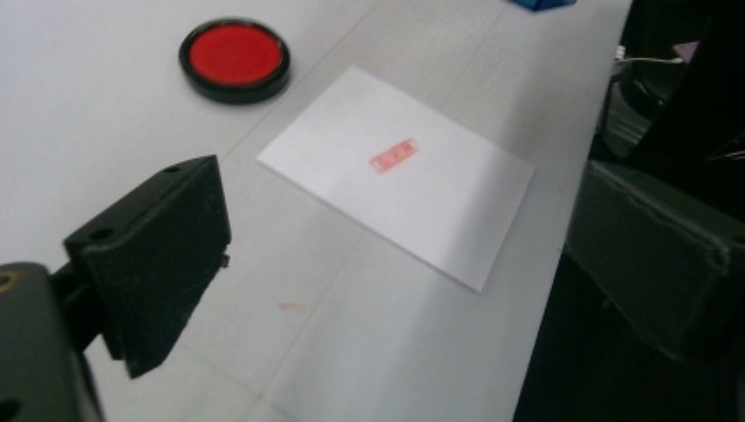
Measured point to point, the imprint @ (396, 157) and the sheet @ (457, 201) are 4.7 cm apart.
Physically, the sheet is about 14.9 cm in length.
